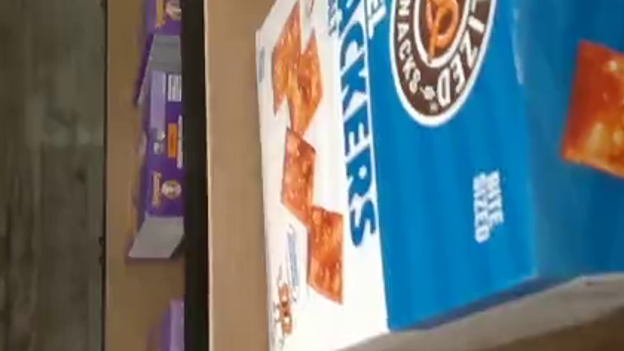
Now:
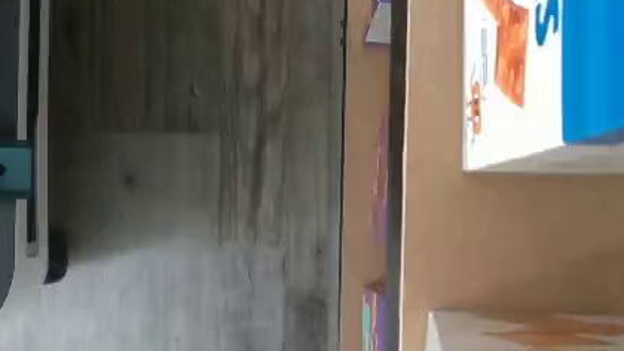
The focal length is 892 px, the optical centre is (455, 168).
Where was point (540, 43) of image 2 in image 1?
[356, 244]
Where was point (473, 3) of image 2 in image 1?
[276, 212]
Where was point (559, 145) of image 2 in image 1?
[381, 332]
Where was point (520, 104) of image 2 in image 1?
[338, 300]
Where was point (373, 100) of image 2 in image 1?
[137, 318]
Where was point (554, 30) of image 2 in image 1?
[372, 231]
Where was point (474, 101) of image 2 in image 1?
[283, 304]
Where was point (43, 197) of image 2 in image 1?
out of view
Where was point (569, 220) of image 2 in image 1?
out of view
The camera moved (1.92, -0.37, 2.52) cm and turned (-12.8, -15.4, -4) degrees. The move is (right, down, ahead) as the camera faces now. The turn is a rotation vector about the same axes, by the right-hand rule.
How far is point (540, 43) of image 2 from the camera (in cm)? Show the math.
Same point in image 1: (356, 244)
Lens distortion: small
With the camera's turn undone = (356, 244) rotated by (12.8, 15.4, 4) degrees = (600, 44)
Parallax in x = 600 - 540 = 60 px
Pixels from centre = 600 - 455 = 145 px
Depth = (focal length · move right - pixels from centre · move ahead) / parallax = (892 · 1.92 - 145 · 2.52) / 60 = (1712.64 - 365.4) / 60 = 1347.24 / 60 = 22.5 cm
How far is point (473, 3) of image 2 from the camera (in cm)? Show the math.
Same point in image 1: (276, 212)
Lens distortion: small
With the camera's turn undone = (276, 212) rotated by (12.8, 15.4, 4) degrees = (523, 7)
Parallax in x = 523 - 473 = 50 px
Pixels from centre = 523 - 455 = 68 px
Depth = (focal length · move right - pixels from centre · move ahead) / parallax = (892 · 1.92 - 68 · 2.52) / 50 = (1712.64 - 171.36) / 50 = 1541.28 / 50 = 30.8 cm
